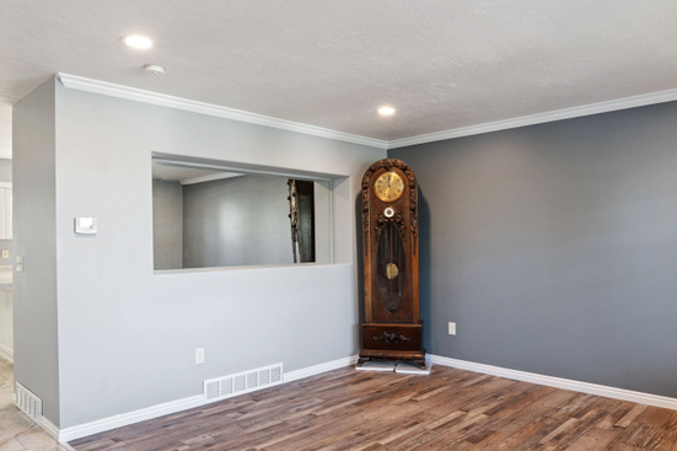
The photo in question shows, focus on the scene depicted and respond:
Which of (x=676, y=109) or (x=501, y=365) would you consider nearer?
(x=676, y=109)

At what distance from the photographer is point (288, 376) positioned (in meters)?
4.43

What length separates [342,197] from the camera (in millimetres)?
5105

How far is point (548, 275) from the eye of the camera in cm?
420

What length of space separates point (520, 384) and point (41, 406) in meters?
3.64

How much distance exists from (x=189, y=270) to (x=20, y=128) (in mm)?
1567

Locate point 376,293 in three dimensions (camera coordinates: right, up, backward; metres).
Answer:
(0.38, -0.65, -4.86)

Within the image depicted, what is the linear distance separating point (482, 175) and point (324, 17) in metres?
2.66

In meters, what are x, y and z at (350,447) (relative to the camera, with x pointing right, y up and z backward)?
(0.08, -1.33, -3.00)

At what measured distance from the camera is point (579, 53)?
2838mm

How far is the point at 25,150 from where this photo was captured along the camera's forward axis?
3.77 meters

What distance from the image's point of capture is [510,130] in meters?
4.47

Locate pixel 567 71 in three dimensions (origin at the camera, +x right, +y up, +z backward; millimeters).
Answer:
(1443, 958, -3155)

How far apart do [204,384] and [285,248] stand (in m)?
2.31

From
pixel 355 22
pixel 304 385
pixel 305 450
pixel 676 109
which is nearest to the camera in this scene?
pixel 355 22

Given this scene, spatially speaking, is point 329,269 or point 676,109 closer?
point 676,109

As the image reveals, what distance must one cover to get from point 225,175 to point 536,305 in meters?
4.37

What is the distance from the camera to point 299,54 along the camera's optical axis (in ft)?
9.53

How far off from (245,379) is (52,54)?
8.58ft

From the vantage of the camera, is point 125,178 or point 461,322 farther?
point 461,322

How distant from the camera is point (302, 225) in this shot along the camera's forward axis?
5.52 m

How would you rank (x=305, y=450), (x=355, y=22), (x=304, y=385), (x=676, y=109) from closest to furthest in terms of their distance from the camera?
(x=355, y=22) < (x=305, y=450) < (x=676, y=109) < (x=304, y=385)

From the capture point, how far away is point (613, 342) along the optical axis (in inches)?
150
